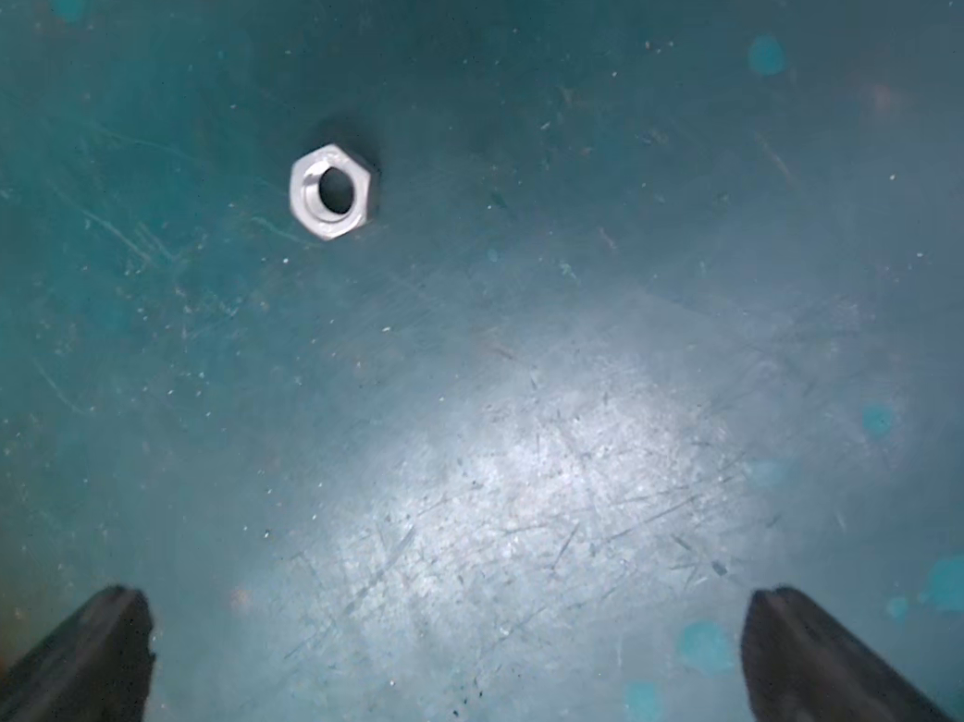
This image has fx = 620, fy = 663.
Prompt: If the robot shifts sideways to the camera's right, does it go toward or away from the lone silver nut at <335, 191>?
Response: away from

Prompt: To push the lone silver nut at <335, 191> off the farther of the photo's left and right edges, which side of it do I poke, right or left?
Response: left

